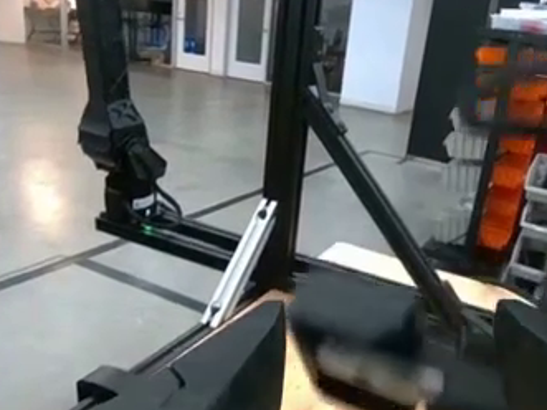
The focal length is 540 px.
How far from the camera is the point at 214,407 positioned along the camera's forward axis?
0.065 m

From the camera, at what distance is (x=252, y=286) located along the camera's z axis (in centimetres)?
60.2

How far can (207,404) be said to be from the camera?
64 millimetres

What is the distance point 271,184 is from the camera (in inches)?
22.83

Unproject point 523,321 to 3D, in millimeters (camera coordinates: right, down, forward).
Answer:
(44, 20, 88)

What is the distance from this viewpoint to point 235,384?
0.072 metres

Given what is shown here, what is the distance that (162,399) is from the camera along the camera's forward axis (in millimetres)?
67

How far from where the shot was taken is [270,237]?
58.7 cm

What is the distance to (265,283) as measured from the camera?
599 mm

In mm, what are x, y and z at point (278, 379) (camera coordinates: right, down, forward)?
(1, 31, 96)

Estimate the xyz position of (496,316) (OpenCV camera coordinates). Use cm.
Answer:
(4.4, 2.2, 10.1)

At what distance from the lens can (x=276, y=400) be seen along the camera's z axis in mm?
95

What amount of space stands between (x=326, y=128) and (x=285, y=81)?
0.225ft
